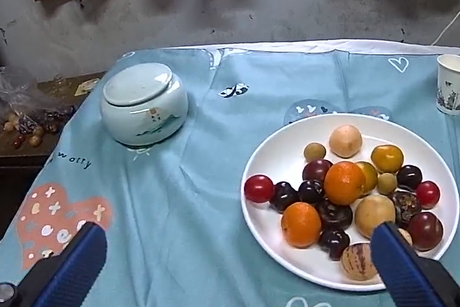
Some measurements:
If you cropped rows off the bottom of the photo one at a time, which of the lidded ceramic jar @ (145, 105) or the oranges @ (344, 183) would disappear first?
The oranges
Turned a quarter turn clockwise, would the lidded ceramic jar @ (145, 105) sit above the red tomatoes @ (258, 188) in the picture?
Yes
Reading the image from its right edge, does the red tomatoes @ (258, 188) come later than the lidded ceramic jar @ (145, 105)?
No
